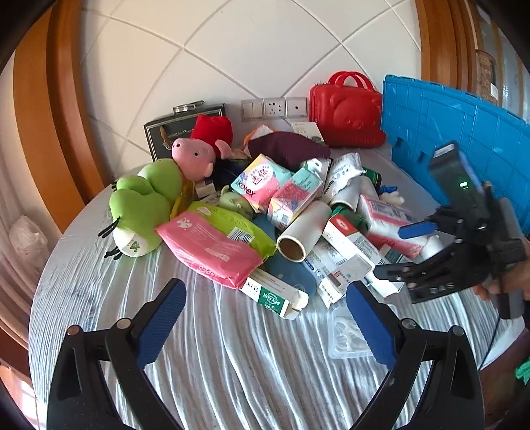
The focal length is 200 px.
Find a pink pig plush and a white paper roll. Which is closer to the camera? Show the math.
Pink pig plush: at (194, 159), depth ≈ 39.5 cm
White paper roll: at (303, 232), depth ≈ 28.5 cm
Depths: 28.5 < 39.5
Answer: white paper roll
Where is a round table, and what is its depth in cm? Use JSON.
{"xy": [232, 364], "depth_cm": 19.5}
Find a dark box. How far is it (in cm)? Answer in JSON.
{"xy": [172, 132], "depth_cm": 57.3}
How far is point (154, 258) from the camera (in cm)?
32.7
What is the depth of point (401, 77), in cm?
37.0
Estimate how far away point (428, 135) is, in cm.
34.2
